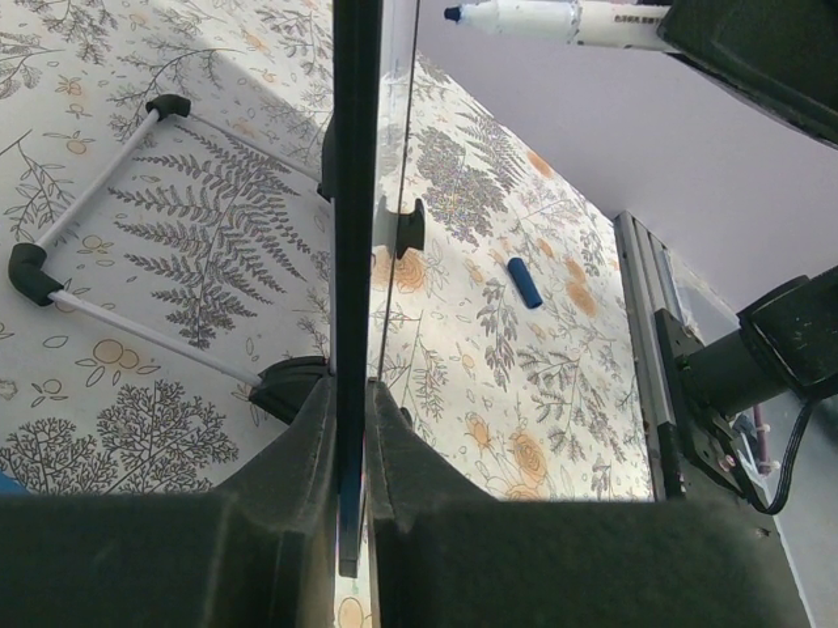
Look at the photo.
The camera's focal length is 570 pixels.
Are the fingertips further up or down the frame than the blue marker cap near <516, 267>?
Down
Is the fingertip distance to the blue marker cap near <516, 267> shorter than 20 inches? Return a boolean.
True
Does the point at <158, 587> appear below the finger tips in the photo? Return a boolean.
True
